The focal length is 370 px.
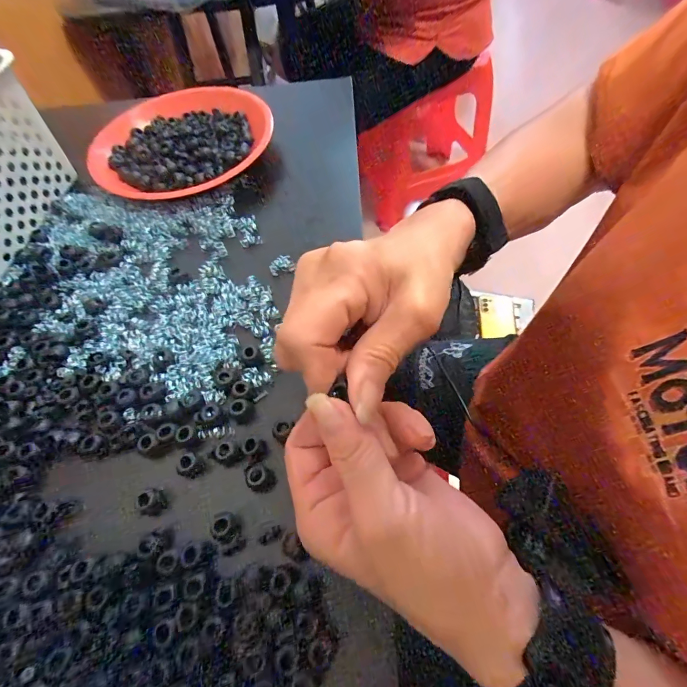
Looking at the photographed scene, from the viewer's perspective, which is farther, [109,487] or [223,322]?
[223,322]

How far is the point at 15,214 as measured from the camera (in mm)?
354

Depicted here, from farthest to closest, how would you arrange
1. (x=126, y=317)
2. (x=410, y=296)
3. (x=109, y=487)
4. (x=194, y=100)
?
1. (x=194, y=100)
2. (x=126, y=317)
3. (x=109, y=487)
4. (x=410, y=296)

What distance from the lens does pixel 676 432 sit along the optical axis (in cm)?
16.8

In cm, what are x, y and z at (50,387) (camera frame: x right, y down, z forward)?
(-21.9, 3.3, 27.8)

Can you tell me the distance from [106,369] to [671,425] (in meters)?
0.35

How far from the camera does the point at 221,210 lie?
364 millimetres

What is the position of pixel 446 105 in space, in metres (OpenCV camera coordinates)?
(0.103, -0.237, 0.369)

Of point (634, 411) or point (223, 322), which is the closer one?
point (634, 411)

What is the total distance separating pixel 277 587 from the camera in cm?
20.1

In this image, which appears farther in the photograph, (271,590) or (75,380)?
(75,380)

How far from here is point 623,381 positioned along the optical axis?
190 mm

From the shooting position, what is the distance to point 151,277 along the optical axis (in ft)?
1.08

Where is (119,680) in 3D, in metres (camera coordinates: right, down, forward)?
(-0.113, 0.170, 0.187)

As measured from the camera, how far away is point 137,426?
255mm

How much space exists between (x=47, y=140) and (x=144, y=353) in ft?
0.90

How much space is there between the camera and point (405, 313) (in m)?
0.17

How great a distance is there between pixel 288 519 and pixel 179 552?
0.215ft

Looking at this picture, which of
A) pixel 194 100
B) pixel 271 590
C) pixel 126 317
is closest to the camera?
pixel 271 590

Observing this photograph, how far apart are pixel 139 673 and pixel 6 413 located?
20.0 cm

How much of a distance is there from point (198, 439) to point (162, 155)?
311 mm

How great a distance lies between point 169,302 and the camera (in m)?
0.31

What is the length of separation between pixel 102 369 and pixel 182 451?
0.10m
